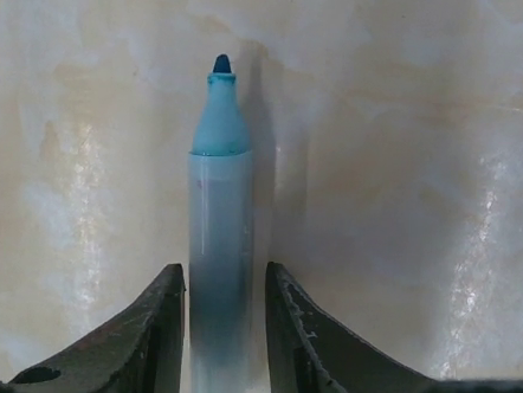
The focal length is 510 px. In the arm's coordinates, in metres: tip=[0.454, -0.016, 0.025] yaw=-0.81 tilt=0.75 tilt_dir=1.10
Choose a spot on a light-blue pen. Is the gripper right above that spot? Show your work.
Light-blue pen: pixel (220, 162)
Spot straight below the gripper: (226, 273)
Error right in the image ≈ 0.004 m
Error up in the image ≈ 0.033 m
Image right, in the arm's axes = (cos(yaw), sin(yaw)) = (cos(-0.81), sin(-0.81)) = (0.689, -0.724)
Image up, in the arm's axes = (-sin(yaw), cos(yaw)) = (0.724, 0.689)
Move = error right × image right + error up × image up = 0.004 × (0.689, -0.724) + 0.033 × (0.724, 0.689) = (0.027, 0.020) m
Target = tip + move = (0.454, -0.016) + (0.027, 0.020) = (0.481, 0.004) m
Length of the move = √(0.027² + 0.020²) = 0.034 m
Lined up (within 0.02 m)? 0.034 ≥ 0.02, so no
